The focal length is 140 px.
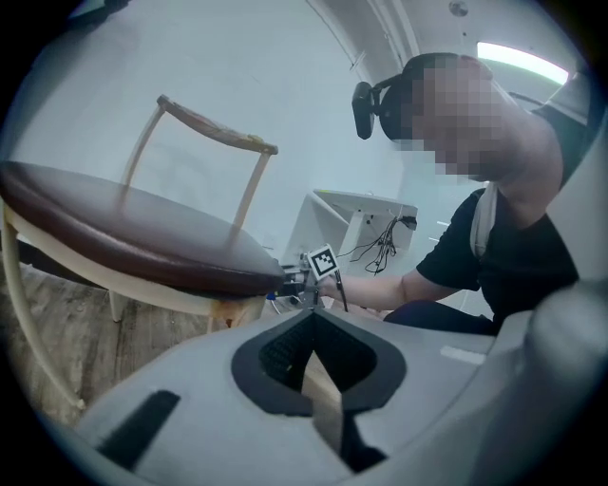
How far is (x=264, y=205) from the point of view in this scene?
2.349ft

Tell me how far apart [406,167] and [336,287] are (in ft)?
7.10

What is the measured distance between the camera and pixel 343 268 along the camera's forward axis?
2.622 ft

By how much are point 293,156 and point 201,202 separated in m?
0.54

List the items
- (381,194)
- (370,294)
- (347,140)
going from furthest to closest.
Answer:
(381,194) → (347,140) → (370,294)

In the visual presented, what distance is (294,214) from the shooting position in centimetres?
88.1

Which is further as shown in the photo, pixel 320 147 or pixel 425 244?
pixel 425 244

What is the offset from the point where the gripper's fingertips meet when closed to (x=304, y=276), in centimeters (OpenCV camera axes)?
(-1.5, 3.2, 23.1)

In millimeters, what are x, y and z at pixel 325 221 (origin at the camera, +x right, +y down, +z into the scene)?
(144, -160, 1129)

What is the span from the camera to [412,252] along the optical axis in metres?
1.46

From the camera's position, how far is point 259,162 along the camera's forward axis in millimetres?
368

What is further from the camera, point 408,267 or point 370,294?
point 408,267

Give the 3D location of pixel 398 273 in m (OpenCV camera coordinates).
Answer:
(1.067, 0.378, 1.498)

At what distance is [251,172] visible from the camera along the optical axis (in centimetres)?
61.1

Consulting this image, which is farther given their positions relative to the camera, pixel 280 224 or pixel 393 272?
pixel 393 272

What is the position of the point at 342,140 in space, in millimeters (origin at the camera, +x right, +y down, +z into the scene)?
(284, -816, 1004)

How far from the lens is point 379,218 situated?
834 mm

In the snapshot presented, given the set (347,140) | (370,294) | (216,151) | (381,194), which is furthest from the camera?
(381,194)

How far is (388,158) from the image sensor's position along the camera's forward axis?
1.80 metres

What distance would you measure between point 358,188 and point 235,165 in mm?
1191

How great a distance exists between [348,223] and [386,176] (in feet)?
3.55

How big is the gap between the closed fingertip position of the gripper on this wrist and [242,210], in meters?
0.36

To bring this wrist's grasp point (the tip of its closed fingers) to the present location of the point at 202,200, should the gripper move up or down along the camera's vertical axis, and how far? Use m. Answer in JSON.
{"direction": "up", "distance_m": 0.221}

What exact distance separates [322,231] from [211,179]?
842 millimetres

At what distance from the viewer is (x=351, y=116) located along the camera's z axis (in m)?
0.99

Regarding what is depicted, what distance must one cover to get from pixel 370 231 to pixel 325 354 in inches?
44.11

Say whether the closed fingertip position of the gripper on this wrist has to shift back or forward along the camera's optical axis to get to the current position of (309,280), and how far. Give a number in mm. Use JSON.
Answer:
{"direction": "forward", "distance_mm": 223}
